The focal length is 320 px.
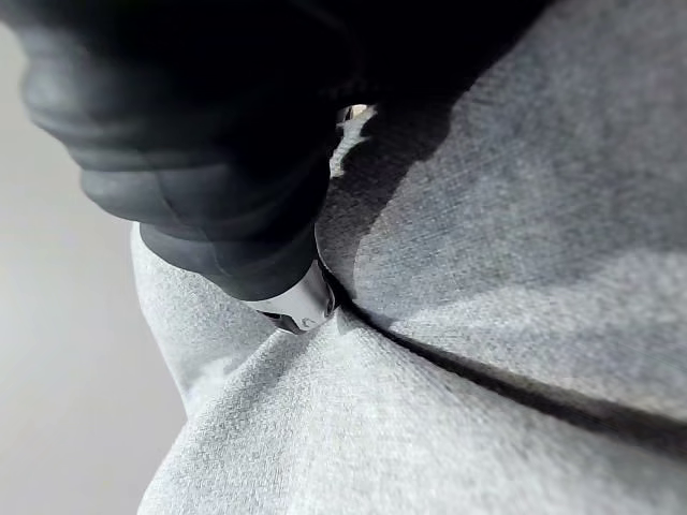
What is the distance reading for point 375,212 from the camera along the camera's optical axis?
72mm

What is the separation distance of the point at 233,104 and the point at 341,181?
0.100ft

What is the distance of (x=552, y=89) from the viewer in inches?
2.06

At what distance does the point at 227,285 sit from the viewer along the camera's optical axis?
76 mm

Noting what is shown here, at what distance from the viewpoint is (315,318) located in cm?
9.6

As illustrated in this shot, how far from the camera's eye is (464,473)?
0.062m

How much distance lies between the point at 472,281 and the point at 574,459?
36 mm

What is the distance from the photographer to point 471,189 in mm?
65

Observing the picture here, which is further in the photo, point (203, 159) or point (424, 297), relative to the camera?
point (424, 297)

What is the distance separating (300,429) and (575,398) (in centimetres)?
6.4

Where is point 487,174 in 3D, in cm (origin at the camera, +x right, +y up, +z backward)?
(2.9, 1.8, -6.2)

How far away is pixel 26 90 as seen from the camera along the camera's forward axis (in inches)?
1.74

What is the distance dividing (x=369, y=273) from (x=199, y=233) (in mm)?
40

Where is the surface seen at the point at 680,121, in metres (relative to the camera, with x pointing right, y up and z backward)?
(0.048, 0.021, -0.044)

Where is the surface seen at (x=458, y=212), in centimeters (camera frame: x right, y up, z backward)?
(2.6, 1.2, -6.7)

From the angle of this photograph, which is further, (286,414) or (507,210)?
(286,414)

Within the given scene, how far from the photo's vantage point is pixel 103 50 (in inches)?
1.52

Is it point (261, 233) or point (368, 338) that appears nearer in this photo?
point (261, 233)

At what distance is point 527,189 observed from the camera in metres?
0.062

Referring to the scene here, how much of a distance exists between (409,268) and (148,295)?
0.102 metres

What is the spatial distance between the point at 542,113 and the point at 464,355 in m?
0.050
